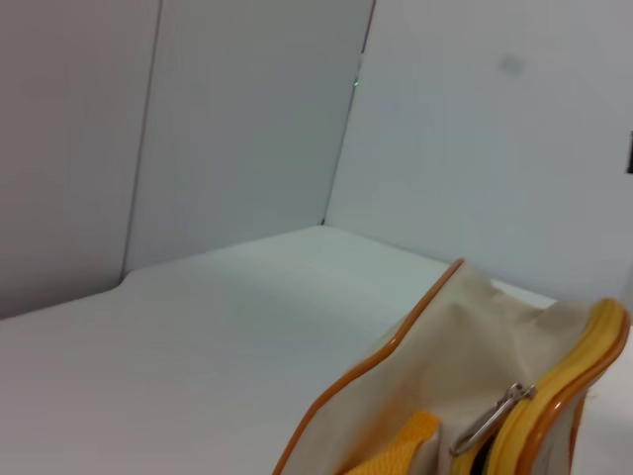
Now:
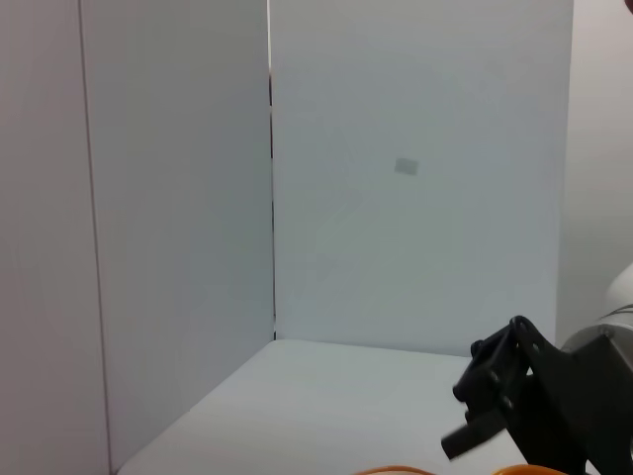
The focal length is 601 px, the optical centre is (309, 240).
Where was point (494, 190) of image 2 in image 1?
[602, 110]
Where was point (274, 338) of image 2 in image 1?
[321, 224]
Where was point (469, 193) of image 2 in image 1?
[573, 108]
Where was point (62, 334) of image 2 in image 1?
[101, 102]
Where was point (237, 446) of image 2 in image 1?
[254, 287]
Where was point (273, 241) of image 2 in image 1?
[345, 122]
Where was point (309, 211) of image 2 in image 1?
[391, 96]
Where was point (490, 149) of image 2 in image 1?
[610, 63]
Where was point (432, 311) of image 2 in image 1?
[494, 231]
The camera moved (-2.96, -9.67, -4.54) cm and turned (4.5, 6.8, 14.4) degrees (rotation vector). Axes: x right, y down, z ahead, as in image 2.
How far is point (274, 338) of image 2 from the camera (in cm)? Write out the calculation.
In image 1: (321, 224)
Lens distortion: small
Corrected for the turn = (321, 224) rotated by (-4.5, -6.8, -14.4) degrees = (252, 277)
Parallax in y = 277 − 338 = -61 px
Pixels from centre = 277 − 240 = 37 px
Depth = (focal length × move down − pixels from centre × move ahead) ÷ parallax = (601 × (-9.67) − 37 × (-4.54)) ÷ (-61) = (-5811.67 − (-167.98)) ÷ (-61) = -5643.69 ÷ (-61) = 92.5 cm
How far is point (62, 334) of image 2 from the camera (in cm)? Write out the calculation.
In image 1: (101, 102)
Lens distortion: small
Corrected for the turn = (101, 102) rotated by (-4.5, -6.8, -14.4) degrees = (-3, 212)
Parallax in y = 212 − 334 = -122 px
Pixels from centre = 212 − 240 = -28 px
Depth = (focal length × move down − pixels from centre × move ahead) ÷ parallax = (601 × (-9.67) − (-28) × (-4.54)) ÷ (-122) = (-5811.67 − 127.12) ÷ (-122) = -5938.79 ÷ (-122) = 48.7 cm
